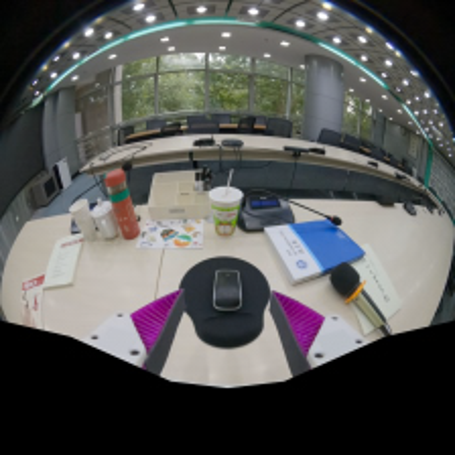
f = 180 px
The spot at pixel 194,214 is 0.8 inches above the work surface.
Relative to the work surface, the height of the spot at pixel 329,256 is 1.2 inches.
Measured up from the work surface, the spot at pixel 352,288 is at 2.2 inches.
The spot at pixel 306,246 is 1.1 inches above the work surface.
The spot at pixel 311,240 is 1.0 inches above the work surface.
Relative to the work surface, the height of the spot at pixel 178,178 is 4.1 inches.
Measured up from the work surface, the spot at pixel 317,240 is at 1.1 inches.
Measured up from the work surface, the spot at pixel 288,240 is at 1.0 inches.
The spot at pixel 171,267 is 0.0 inches above the work surface.
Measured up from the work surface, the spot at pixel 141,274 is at 0.0 inches.
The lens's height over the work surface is 14.1 inches.
